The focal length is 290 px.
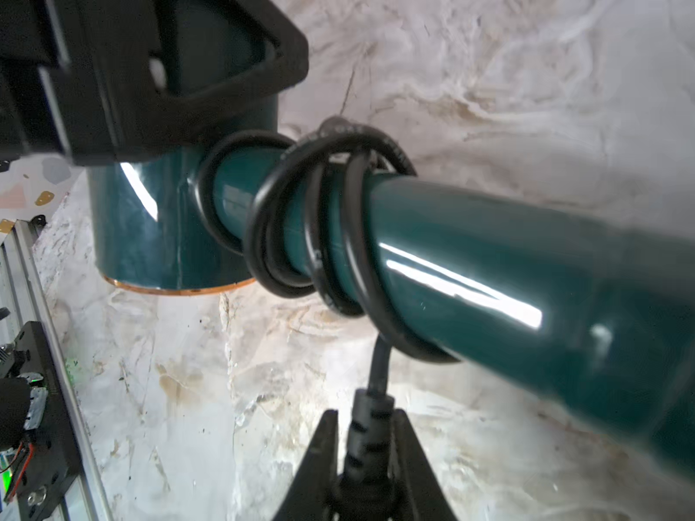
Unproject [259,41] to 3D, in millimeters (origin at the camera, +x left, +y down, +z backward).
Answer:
(31, -73, -107)

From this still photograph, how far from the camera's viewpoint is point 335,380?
18.9 cm

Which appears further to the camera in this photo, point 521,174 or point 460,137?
point 460,137

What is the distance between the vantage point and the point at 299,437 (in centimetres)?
19.0

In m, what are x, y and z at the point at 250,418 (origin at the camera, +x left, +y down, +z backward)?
(0.067, 0.104, -0.210)

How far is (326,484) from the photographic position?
61 mm

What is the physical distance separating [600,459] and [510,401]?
0.129ft

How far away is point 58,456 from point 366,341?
30.6 centimetres

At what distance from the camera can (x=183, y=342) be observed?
25.9cm

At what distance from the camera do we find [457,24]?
214 mm

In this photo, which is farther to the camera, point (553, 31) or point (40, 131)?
point (553, 31)

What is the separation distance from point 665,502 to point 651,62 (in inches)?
7.96

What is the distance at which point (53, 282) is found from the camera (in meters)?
0.387

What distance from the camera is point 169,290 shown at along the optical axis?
0.368ft

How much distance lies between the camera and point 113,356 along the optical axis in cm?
29.6

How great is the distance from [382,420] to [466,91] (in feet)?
0.672

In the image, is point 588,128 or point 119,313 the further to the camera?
point 119,313

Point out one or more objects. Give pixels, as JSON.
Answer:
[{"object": "black cord", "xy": [314, 225]}]
